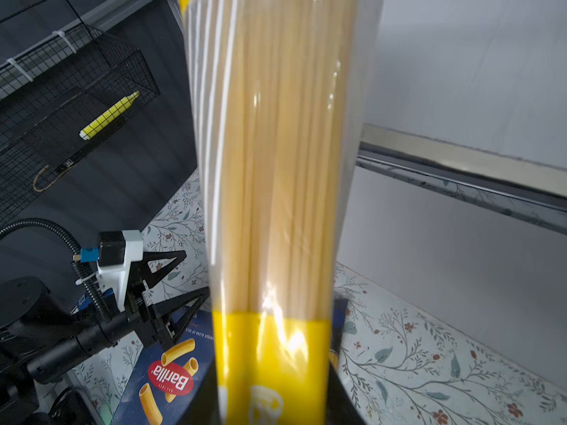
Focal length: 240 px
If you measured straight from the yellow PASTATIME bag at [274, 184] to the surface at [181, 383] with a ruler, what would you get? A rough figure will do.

Around 0.42 metres, point to point.

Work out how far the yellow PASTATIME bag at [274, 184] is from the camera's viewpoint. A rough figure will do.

That's 0.06 metres.

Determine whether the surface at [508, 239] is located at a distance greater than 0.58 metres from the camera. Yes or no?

no

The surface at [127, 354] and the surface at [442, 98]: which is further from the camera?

The surface at [127, 354] sits farther back.

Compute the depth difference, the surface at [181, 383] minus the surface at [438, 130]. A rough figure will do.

It's 0.21 metres deeper.

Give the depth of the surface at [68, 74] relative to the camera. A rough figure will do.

0.43 metres from the camera.

